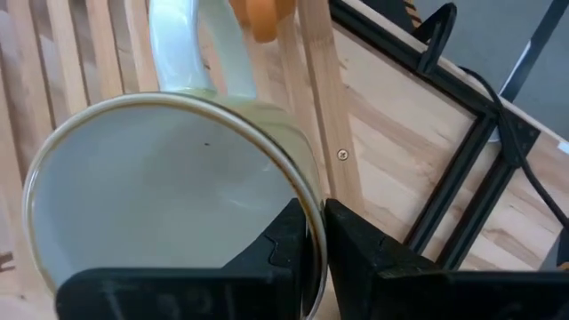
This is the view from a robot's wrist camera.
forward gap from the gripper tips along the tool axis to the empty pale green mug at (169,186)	18 mm
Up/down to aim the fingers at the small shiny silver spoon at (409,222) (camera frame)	small shiny silver spoon not found
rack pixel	(72,53)
